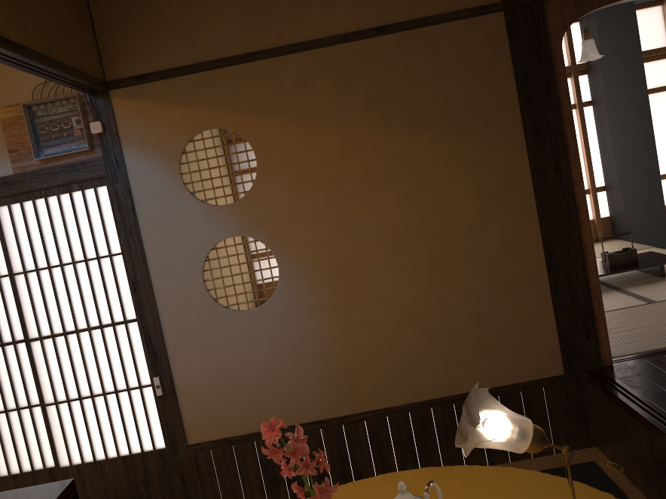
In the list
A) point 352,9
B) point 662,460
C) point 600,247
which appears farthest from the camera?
point 600,247

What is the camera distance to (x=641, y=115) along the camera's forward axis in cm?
661

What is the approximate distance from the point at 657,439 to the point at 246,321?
208cm

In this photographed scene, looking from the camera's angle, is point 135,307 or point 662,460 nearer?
point 662,460

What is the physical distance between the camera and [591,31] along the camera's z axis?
7.38 metres

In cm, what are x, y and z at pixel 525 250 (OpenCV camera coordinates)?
(105, 0, 365)

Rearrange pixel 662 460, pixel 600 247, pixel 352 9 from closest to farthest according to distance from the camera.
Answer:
pixel 662 460 < pixel 352 9 < pixel 600 247

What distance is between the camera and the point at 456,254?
12.0 feet

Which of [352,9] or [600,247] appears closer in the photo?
[352,9]

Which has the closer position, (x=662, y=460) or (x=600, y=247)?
(x=662, y=460)

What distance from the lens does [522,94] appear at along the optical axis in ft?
11.7

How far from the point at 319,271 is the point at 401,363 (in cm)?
69

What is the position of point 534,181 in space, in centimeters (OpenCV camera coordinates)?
(109, -37, 361)

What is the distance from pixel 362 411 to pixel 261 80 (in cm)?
190

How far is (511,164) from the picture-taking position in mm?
3605

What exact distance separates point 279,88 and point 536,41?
138cm

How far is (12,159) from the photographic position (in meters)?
3.60

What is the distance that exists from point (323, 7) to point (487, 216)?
1419mm

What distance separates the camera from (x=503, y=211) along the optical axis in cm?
363

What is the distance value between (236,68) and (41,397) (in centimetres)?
214

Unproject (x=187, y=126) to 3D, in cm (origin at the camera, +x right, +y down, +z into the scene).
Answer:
(-78, -67, 359)

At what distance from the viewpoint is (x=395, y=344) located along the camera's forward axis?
12.2ft

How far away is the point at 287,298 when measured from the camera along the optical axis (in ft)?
12.1
